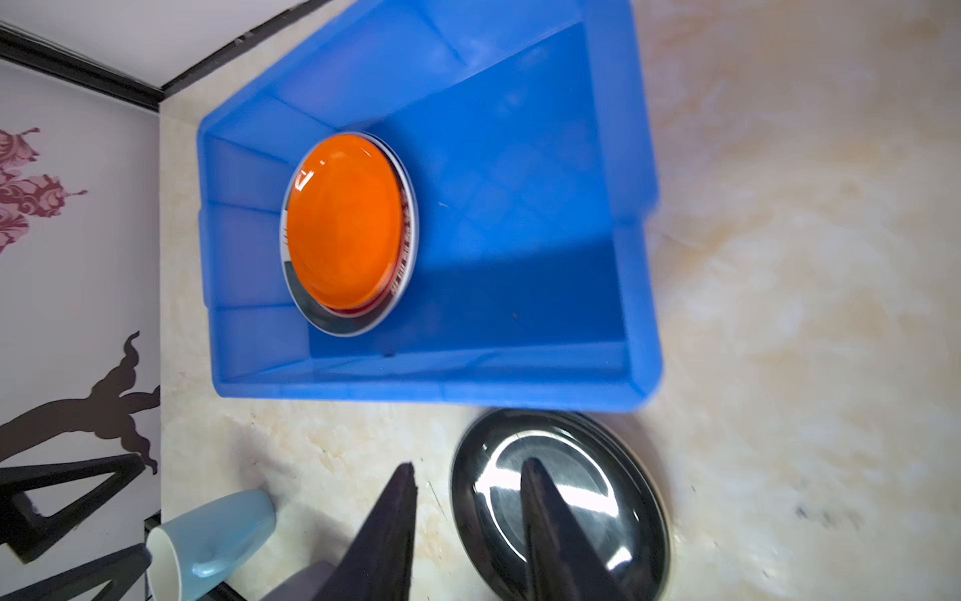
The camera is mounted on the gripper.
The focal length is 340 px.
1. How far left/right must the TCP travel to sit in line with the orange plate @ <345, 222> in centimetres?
11.5 left
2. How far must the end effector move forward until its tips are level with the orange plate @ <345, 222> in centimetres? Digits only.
25.8
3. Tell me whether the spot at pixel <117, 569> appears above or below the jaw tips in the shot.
below
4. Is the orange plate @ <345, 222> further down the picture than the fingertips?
no
